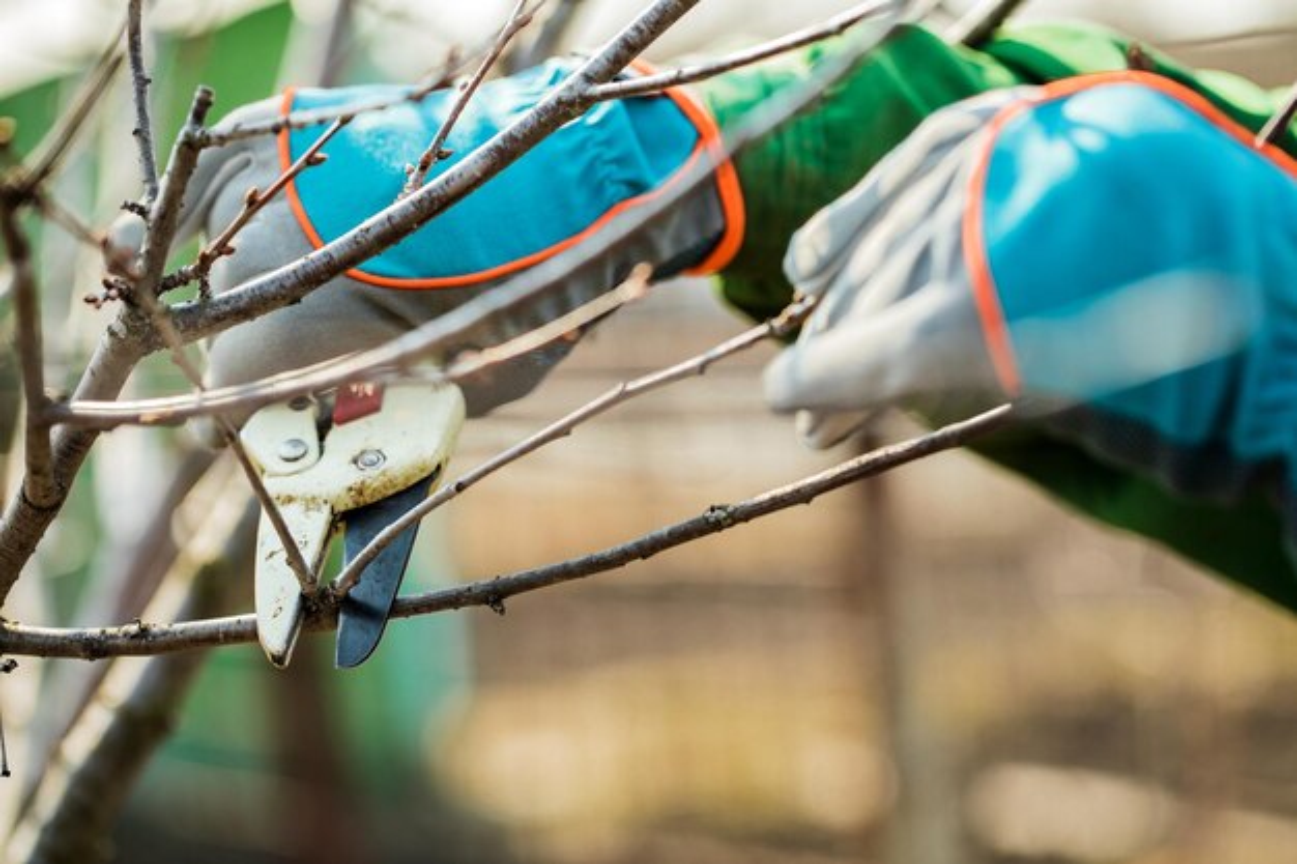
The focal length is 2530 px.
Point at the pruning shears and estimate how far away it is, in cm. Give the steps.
Location: (344, 496)
Opposite edges: (280, 666), (388, 386)
Size in pixels = √((388 − 280)² + (666 − 386)²) = 300 px
Real size ≈ 9.7 cm
Distance = focal length × real size ÷ size in pixels = 2530 × 9.7 ÷ 300 = 81.8 cm
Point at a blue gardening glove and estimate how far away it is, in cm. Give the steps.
Location: (458, 235)
Opposite edges: (123, 241), (732, 179)
Size in pixels = √((732 − 123)² + (241 − 179)²) = 612 px
Real size ≈ 20.6 cm
Distance = focal length × real size ÷ size in pixels = 2530 × 20.6 ÷ 612 = 85.2 cm
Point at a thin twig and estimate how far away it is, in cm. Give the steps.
Location: (570, 425)
Opposite edges: (334, 583), (811, 301)
Size in pixels = √((811 − 334)² + (583 − 301)²) = 554 px
Real size ≈ 16.8 cm
Distance = focal length × real size ÷ size in pixels = 2530 × 16.8 ÷ 554 = 76.7 cm
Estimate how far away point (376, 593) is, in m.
0.798
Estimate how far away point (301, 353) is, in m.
0.843
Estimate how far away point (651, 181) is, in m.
0.861
